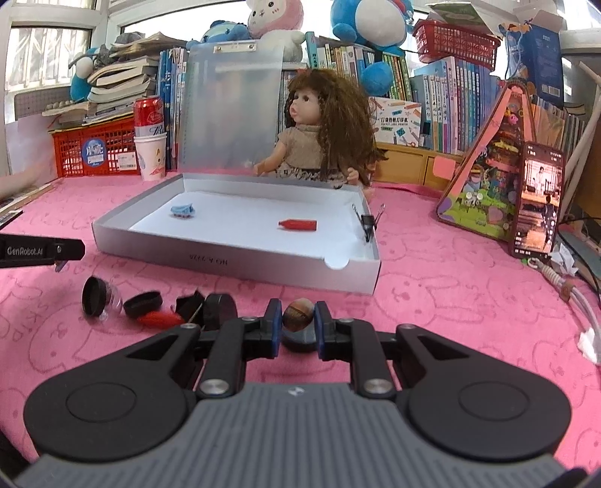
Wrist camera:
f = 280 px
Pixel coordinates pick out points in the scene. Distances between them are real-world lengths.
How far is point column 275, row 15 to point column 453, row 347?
approximately 73.4 cm
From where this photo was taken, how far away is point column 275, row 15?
approximately 51.5 cm
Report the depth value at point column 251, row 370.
approximately 16.4 cm
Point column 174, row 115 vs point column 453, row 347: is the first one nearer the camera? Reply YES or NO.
NO
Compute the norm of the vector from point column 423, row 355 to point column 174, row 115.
approximately 66.1 cm
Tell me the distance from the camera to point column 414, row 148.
approximately 53.3 cm
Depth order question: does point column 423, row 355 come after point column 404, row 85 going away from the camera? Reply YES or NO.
NO
